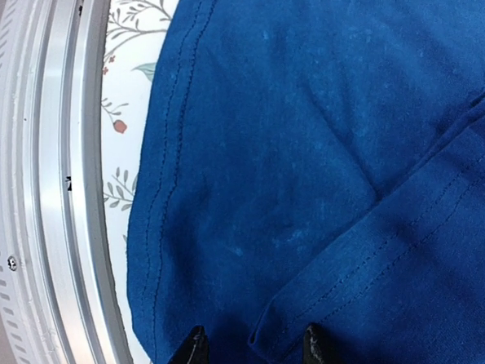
(1) I need the distance from the fingertips to the aluminium rail near (54,205). Roughly is fine. Don't use digits.
Solution: Twelve centimetres.
